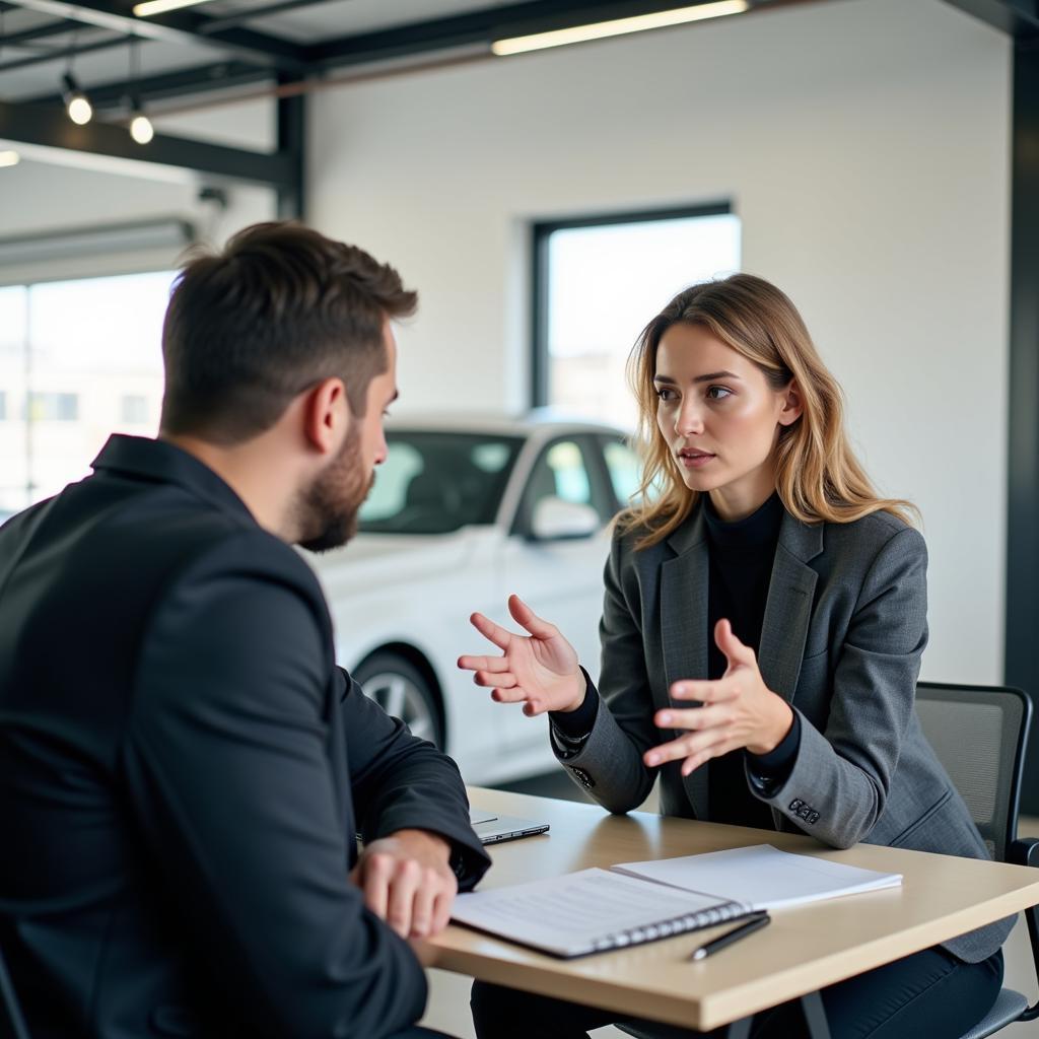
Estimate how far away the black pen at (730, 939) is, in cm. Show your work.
Edge pixels: (690, 960), (769, 915)
True size across the view ≈ 9.0 cm
Size in the image = sqrt((769 - 690)^2 + (960 - 915)^2) = 91 px
Focal length ≈ 1530 px
Depth = focal length * true size / size in the image = 1530 * 9.0 / 91 = 151.3 cm
